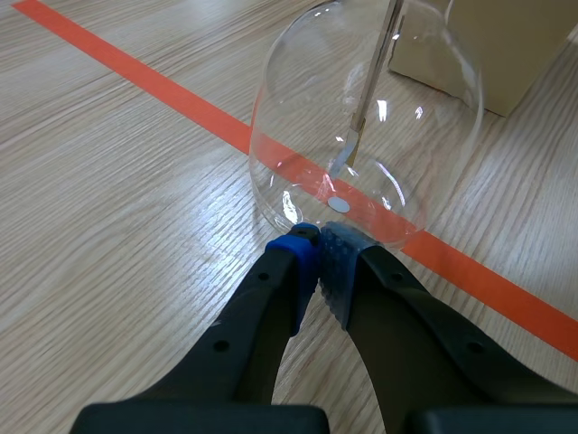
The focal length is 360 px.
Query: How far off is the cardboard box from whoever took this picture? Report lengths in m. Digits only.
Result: 0.220
